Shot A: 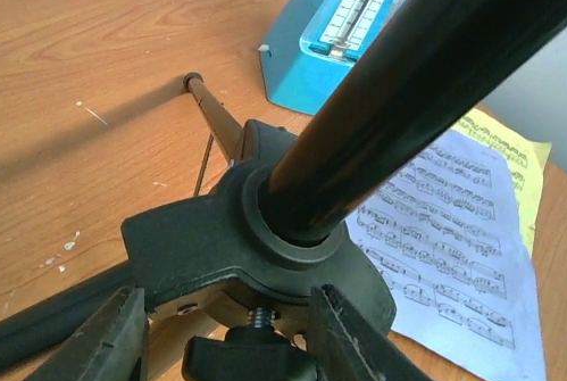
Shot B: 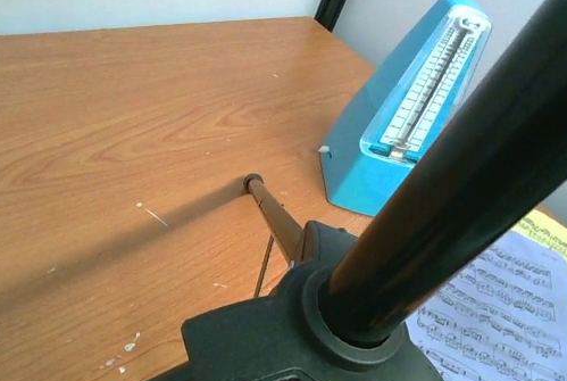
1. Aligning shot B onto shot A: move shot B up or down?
up
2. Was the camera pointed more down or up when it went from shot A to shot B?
up
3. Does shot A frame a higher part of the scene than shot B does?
no
